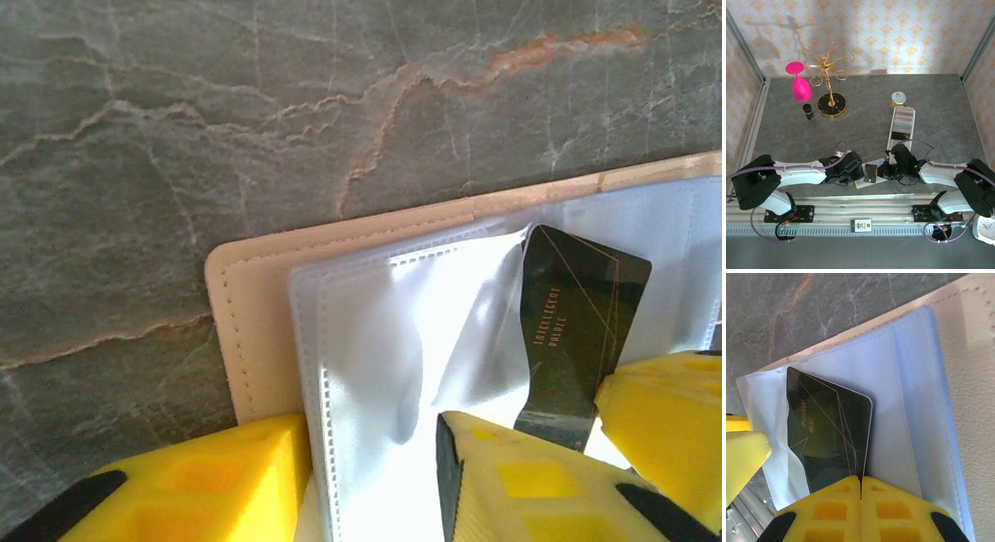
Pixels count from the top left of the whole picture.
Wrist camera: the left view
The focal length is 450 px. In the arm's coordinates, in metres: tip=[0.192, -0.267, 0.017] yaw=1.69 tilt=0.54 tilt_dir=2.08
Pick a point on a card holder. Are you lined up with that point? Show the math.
Card holder: pixel (254, 327)
Spot straight below the gripper: (355, 429)
Error right in the image ≈ -0.019 m
Error up in the image ≈ 0.026 m
Image right, in the arm's axes = (cos(yaw), sin(yaw)) = (cos(1.69), sin(1.69)) = (-0.119, 0.993)
Image up, in the arm's axes = (-sin(yaw), cos(yaw)) = (-0.993, -0.119)
Move = error right × image right + error up × image up = -0.019 × (-0.119, 0.993) + 0.026 × (-0.993, -0.119) = (-0.024, -0.022) m
Goal = tip + move = (0.192, -0.267) + (-0.024, -0.022) = (0.168, -0.289) m
Length of the move = √((-0.024)² + (-0.022)²) = 0.033 m
Lined up (within 0.02 m)? 0.033 ≥ 0.02, so no
